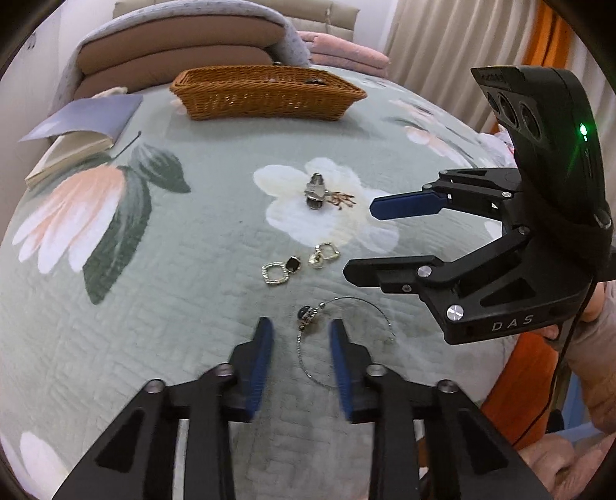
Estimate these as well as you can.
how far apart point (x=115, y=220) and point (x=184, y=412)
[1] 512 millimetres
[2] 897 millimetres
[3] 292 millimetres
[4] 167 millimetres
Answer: [4] 167 millimetres
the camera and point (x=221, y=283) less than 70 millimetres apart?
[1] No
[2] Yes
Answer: [1] No
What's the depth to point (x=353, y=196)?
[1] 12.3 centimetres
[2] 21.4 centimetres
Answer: [2] 21.4 centimetres
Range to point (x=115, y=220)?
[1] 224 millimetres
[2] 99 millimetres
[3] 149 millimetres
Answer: [3] 149 millimetres
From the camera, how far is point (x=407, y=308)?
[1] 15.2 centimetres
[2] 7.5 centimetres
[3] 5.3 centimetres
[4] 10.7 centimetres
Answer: [1] 15.2 centimetres
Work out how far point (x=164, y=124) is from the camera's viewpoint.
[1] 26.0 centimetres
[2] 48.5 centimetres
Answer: [1] 26.0 centimetres
